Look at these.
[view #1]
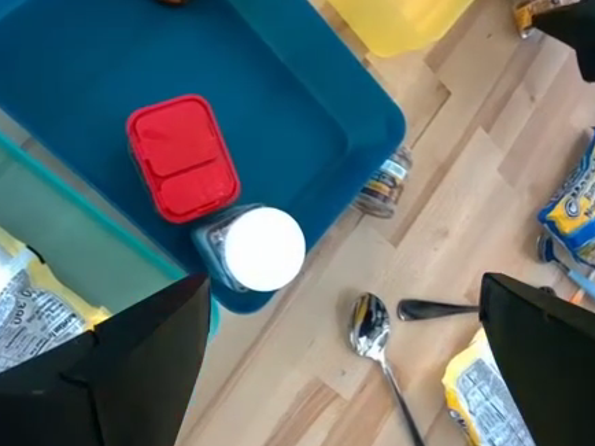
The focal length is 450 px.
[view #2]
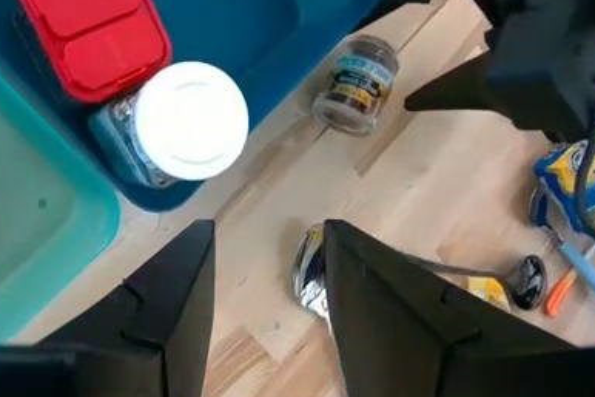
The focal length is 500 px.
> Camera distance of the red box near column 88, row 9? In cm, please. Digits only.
19.3
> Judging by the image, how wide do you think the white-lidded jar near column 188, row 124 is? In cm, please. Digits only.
4.0
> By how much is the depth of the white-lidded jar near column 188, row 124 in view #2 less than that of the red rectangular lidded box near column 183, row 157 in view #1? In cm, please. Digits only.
6.4
